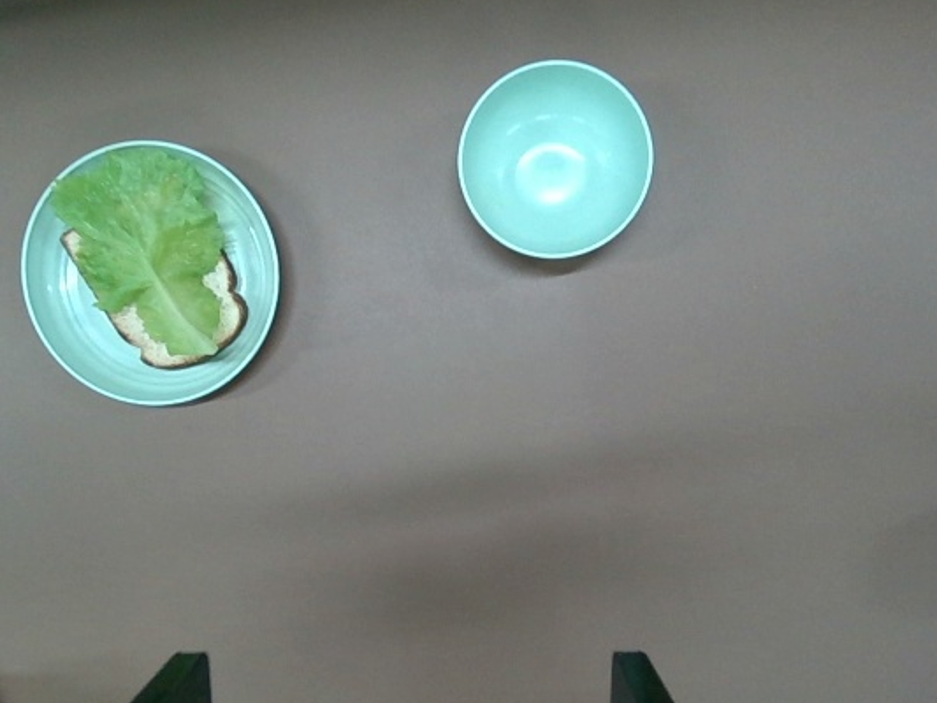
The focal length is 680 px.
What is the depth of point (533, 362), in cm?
53.8
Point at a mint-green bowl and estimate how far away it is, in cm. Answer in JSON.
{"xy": [558, 143], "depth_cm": 50.4}
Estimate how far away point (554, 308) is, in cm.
53.3
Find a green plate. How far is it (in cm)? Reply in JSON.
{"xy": [76, 333], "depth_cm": 53.6}
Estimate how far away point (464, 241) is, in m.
0.530
